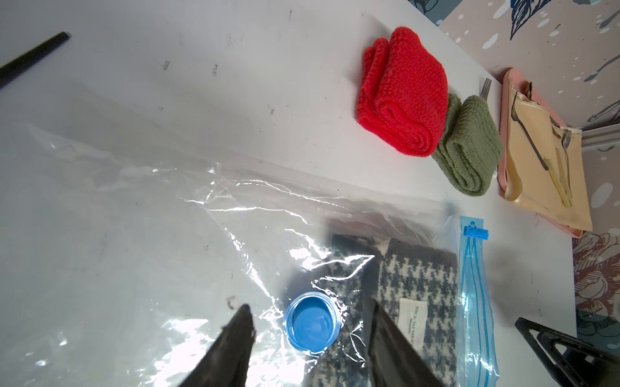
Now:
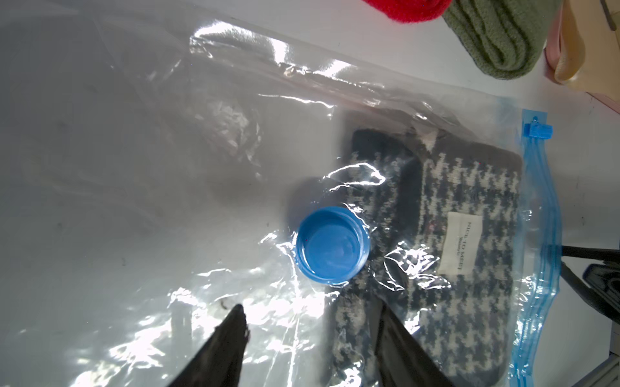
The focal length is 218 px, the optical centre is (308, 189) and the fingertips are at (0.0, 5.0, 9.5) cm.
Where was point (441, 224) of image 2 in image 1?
[395, 307]
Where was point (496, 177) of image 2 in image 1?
[436, 271]
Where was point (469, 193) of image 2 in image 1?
[415, 284]
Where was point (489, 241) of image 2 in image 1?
[434, 322]
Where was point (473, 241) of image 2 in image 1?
[421, 322]
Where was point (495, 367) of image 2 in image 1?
out of view
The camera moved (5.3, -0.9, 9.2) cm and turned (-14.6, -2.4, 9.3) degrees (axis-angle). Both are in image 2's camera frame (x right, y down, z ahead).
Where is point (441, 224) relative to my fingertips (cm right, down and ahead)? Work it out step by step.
Same point in image 1: (395, 307)
Lens distortion: small, but non-square pixels can throw off triangulation
Depth ≈ 16.9 cm
Right of the camera = (x − centre x) × depth / focal length = (441 − 308) × 16.9 / 218 = 10.3 cm
Down from the camera = (y − centre y) × depth / focal length = (224 − 189) × 16.9 / 218 = 2.7 cm
Offset = (right, down, depth) − fingertips = (10.3, 2.7, 16.9) − (0.0, 5.0, 9.5) = (10.3, -2.3, 7.4) cm
Between the fingers? no
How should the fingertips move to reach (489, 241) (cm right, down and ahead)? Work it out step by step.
Same point in image 1: (434, 322)
Lens distortion: small, but non-square pixels can throw off triangulation
Depth ≈ 18.7 cm
Right of the camera ≈ 15.6 cm
Down from the camera ≈ 4.2 cm
Offset = (right, down, depth) − fingertips = (15.6, 4.2, 18.7) − (0.0, 5.0, 9.5) = (15.6, -0.8, 9.2) cm
Between the fingers? no
